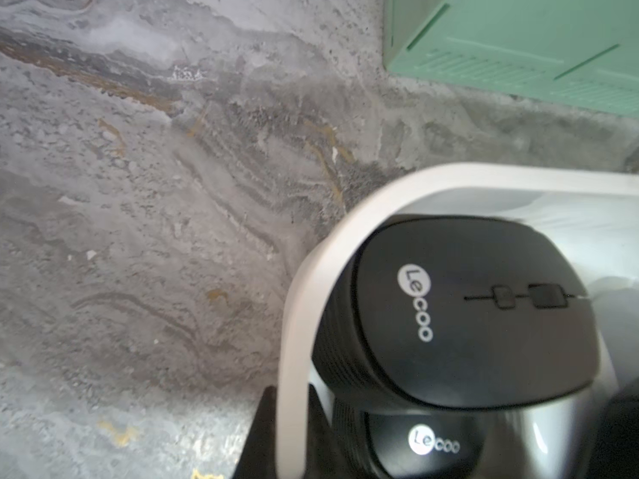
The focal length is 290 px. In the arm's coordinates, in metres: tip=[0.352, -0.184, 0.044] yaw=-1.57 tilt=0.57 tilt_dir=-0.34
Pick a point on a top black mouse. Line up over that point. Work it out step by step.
Top black mouse: pixel (457, 324)
Going straight down, the gripper lands at: (274, 360)
Offset right in the image ~ 0.045 m
Offset up in the image ~ 0.024 m
Image right, in the arm's axes = (cos(yaw), sin(yaw)) = (cos(-1.57), sin(-1.57)) = (0.001, -1.000)
Image up, in the arm's axes = (-sin(yaw), cos(yaw)) = (1.000, 0.001)
Move = offset right * image right + offset up * image up = 0.045 * (0.001, -1.000) + 0.024 * (1.000, 0.001) = (0.024, -0.045) m
Target = tip + move = (0.352, -0.184) + (0.024, -0.045) = (0.376, -0.229) m
Distance to move = sqrt(0.024**2 + (-0.045)**2) = 0.051 m
Lined up already (within 0.02 m)? 0.051 >= 0.02, so no
